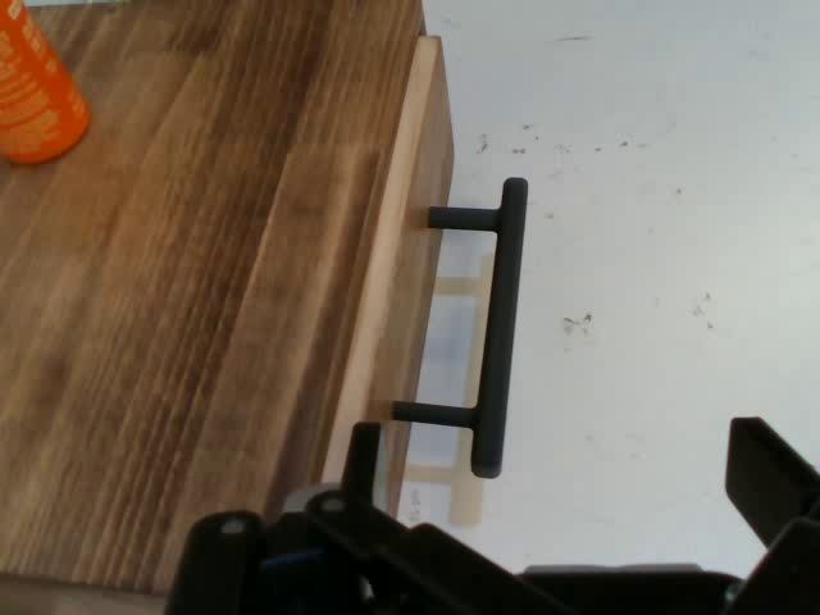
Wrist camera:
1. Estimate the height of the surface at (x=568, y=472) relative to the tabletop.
It's 0.0 centimetres up.
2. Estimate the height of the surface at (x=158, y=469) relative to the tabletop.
Its height is 13.4 centimetres.
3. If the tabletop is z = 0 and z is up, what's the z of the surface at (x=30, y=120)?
It's 17.5 centimetres up.
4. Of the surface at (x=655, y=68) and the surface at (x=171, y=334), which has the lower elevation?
It's the surface at (x=655, y=68).
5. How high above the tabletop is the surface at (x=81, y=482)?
Its height is 13.5 centimetres.
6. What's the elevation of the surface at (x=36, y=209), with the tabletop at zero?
Its height is 14.2 centimetres.
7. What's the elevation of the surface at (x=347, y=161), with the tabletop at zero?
Its height is 13.8 centimetres.
